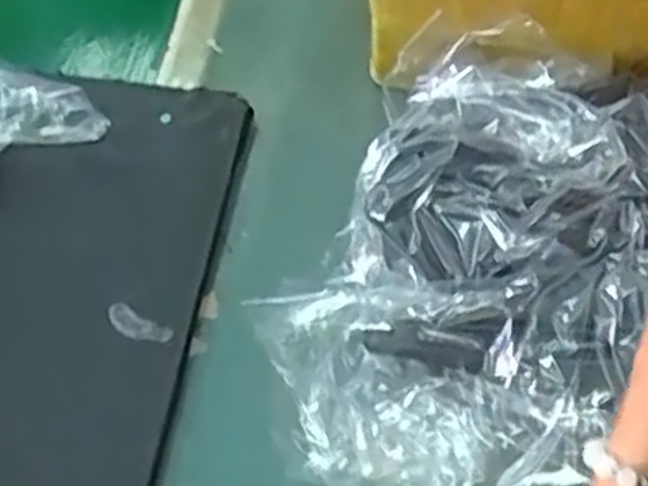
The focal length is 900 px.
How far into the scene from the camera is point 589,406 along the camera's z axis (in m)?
0.560

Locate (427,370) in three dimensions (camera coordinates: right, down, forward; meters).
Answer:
(0.071, 0.087, 0.615)

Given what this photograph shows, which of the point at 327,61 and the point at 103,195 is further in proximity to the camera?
the point at 327,61

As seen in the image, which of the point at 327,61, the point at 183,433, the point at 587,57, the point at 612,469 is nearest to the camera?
the point at 612,469

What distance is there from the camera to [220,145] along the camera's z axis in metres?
0.723

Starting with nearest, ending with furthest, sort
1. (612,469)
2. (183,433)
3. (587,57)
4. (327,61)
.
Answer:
(612,469) → (183,433) → (587,57) → (327,61)

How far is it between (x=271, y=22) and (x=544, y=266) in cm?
34.6

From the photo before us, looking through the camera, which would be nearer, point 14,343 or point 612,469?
point 612,469

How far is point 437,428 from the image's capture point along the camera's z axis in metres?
0.594

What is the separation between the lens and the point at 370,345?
2.020ft

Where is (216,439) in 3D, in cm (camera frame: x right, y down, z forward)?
(-7.1, 13.0, 61.3)

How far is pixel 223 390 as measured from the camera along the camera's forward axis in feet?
2.068

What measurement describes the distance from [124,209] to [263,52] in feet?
0.633

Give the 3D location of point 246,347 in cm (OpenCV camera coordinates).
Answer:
(-5.4, 7.3, 64.3)

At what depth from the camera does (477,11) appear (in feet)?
2.161

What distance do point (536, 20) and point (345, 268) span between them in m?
0.232

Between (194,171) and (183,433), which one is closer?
(183,433)

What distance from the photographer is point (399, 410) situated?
0.619 metres

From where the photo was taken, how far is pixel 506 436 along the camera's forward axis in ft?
1.932

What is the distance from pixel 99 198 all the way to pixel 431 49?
27.6cm

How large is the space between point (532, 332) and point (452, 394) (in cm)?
6.8

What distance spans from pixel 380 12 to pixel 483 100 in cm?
10.9

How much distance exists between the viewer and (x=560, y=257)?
1.983 ft
